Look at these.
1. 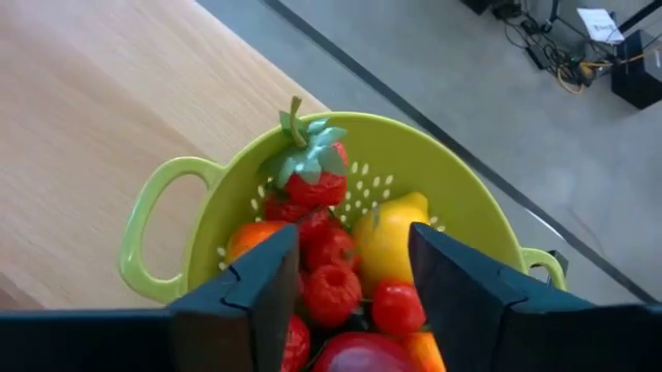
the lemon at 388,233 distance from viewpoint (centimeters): 17.1
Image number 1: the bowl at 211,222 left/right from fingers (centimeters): 5.6 left
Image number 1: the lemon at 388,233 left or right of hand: right
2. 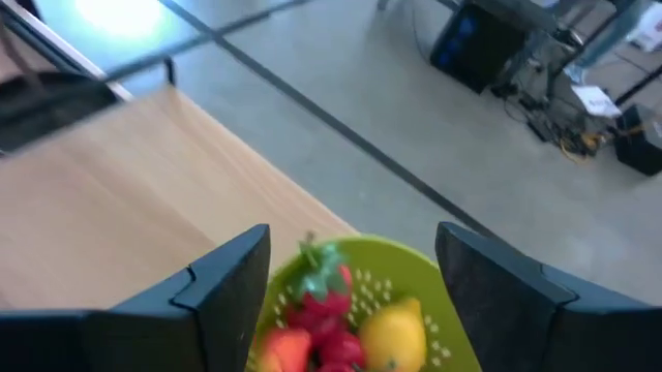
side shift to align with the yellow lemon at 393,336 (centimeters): 2.8 right
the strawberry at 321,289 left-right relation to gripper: left
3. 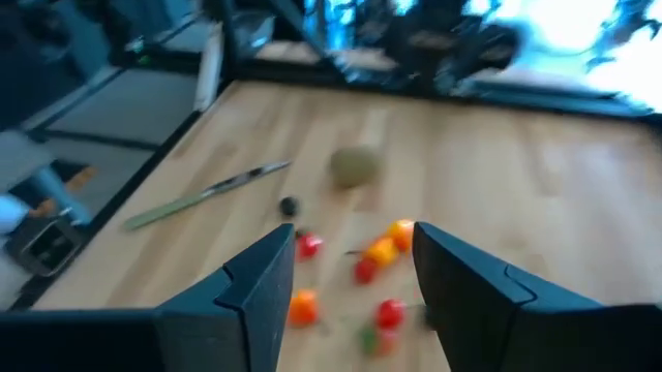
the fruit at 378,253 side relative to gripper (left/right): right
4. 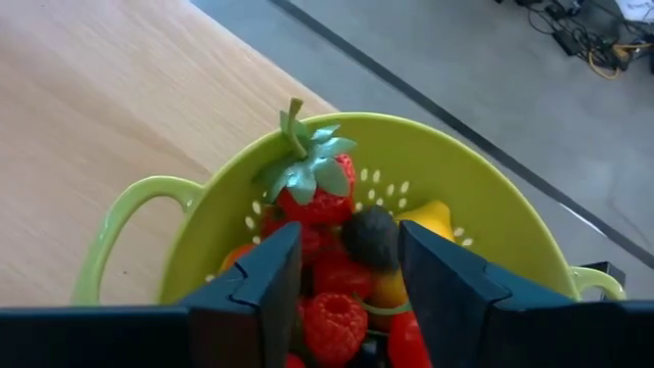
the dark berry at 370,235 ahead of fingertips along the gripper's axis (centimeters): 2.8
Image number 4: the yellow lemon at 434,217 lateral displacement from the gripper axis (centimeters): 4.0 right
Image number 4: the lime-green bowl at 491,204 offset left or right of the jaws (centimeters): 6.5 right
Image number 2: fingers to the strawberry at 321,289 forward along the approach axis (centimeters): 5.1
